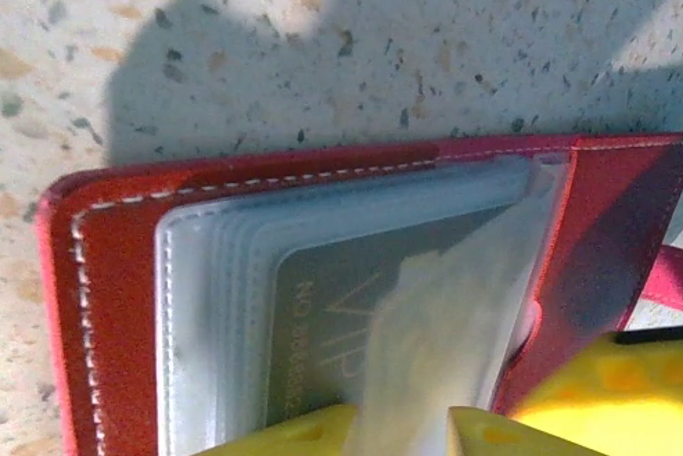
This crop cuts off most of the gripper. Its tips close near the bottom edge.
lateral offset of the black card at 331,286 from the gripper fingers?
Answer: 1.0 centimetres left
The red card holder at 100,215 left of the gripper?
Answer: Yep
